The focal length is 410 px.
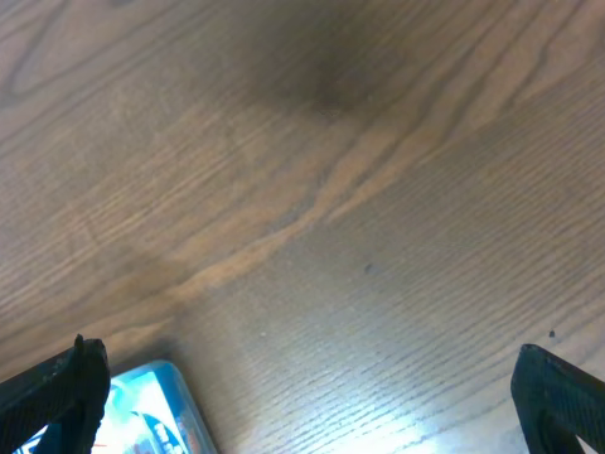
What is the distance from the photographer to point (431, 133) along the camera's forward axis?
28.6 centimetres

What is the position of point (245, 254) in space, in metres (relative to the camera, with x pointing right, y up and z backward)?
(-0.043, -0.020, -0.310)

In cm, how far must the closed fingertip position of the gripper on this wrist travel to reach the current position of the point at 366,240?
20.3

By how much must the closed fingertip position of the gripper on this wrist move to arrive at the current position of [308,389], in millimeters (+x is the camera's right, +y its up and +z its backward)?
(3, -83, -200)

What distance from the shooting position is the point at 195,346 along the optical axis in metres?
0.31

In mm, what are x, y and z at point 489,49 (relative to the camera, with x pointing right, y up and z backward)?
(131, 124, -280)

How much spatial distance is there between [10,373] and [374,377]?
0.996ft

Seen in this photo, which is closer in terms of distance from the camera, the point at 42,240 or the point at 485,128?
the point at 485,128

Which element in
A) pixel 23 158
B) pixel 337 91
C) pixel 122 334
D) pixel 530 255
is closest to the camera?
pixel 530 255

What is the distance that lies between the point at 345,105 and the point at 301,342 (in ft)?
0.58

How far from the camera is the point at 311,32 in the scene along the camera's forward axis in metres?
0.31

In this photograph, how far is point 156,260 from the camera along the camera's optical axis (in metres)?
0.32

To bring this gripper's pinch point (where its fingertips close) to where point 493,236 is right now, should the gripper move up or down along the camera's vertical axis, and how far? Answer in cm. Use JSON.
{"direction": "up", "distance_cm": 2.8}

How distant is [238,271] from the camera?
310mm

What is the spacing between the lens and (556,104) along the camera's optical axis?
0.27m

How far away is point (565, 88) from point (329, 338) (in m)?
0.23

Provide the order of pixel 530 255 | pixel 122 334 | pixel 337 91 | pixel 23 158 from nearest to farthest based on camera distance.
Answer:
pixel 530 255
pixel 337 91
pixel 122 334
pixel 23 158

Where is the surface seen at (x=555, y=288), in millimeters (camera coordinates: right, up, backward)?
(167, -40, -265)

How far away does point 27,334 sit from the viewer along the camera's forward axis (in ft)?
1.13

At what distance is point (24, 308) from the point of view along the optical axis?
347 millimetres

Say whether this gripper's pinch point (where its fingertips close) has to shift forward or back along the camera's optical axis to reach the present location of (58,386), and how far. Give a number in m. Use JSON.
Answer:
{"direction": "back", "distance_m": 0.017}

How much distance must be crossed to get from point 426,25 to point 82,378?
0.30 m

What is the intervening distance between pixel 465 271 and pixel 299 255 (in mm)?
117

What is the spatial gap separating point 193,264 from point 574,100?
29.4 cm

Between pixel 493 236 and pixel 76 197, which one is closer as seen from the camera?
pixel 493 236

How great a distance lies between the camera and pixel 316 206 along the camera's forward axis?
300mm

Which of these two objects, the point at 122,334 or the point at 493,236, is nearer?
the point at 493,236
